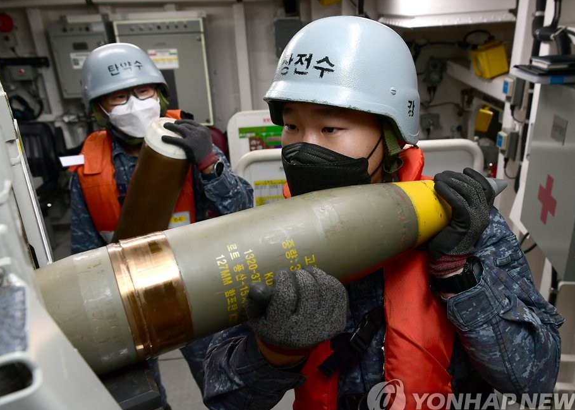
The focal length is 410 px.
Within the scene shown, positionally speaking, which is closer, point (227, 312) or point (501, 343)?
point (227, 312)

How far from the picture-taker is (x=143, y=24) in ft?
13.2

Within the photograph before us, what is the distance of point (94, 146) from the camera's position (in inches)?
83.5

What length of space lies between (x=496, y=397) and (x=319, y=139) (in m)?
0.84

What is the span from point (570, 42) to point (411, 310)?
1740 mm

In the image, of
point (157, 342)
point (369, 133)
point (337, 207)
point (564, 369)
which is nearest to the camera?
point (157, 342)

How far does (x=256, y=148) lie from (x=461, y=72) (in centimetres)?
193

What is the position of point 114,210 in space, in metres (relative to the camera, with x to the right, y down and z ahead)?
(-0.84, 0.02, 2.00)

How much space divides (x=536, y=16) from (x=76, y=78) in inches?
163

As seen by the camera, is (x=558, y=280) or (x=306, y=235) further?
(x=558, y=280)

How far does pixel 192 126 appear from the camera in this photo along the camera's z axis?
64.2 inches

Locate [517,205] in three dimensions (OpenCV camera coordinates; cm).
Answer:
(135, 0, 245)

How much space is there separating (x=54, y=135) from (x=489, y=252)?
452 centimetres

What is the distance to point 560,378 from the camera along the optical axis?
232 cm

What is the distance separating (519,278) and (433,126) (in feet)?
11.6

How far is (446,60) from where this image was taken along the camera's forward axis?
4039 mm

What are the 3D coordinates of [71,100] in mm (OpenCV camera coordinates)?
(-2451, -1184, 4650)

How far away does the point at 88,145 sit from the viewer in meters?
2.13

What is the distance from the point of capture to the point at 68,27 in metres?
4.10

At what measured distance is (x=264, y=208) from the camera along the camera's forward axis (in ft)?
2.76

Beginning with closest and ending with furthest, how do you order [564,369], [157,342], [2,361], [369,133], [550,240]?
[2,361]
[157,342]
[369,133]
[550,240]
[564,369]

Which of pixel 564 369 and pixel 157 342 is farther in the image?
pixel 564 369

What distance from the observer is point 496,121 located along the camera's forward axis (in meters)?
3.45
